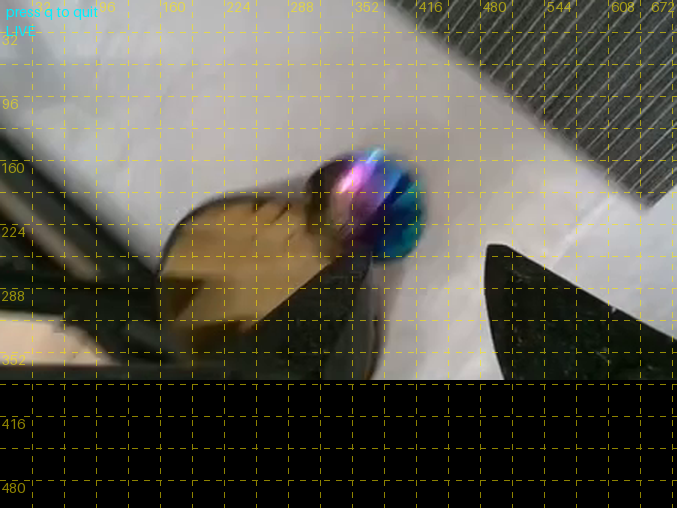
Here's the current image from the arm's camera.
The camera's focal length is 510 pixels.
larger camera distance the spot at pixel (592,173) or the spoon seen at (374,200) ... the spoon seen at (374,200)
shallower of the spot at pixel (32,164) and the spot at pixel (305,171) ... the spot at pixel (305,171)
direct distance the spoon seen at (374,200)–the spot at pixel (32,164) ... 0.258m
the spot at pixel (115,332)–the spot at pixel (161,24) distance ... 0.194m
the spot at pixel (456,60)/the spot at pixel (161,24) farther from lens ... the spot at pixel (161,24)
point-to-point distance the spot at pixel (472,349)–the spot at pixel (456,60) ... 0.165m
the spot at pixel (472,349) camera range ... 0.291m
